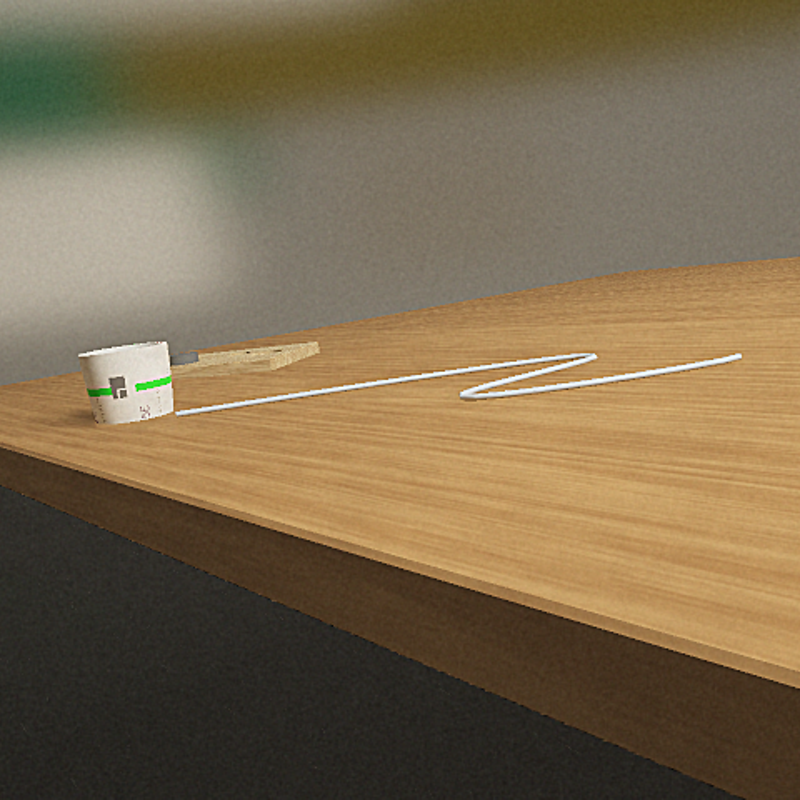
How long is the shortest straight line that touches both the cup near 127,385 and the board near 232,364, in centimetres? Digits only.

15

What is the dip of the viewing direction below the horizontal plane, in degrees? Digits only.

9

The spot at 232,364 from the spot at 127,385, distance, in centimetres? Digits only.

20

